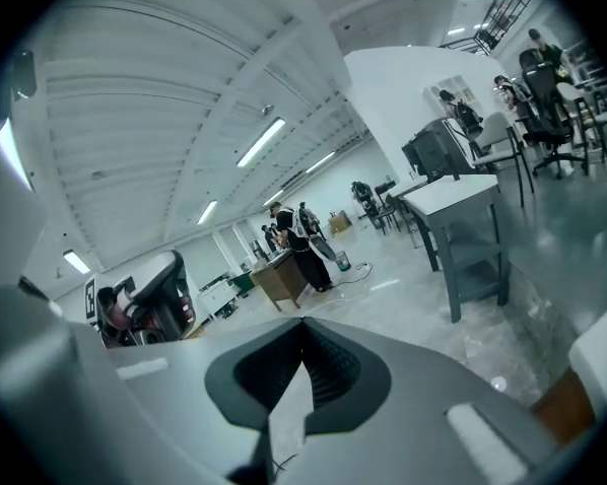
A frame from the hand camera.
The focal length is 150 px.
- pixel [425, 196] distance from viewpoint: 2.8 feet
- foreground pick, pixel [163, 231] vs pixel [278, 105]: pixel [278, 105]
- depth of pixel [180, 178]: 7.7 feet
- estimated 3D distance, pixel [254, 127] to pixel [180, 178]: 5.6 feet
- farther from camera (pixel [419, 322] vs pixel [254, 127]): pixel [254, 127]
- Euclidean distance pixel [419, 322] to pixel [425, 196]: 2.9 feet
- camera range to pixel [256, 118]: 7.2 feet
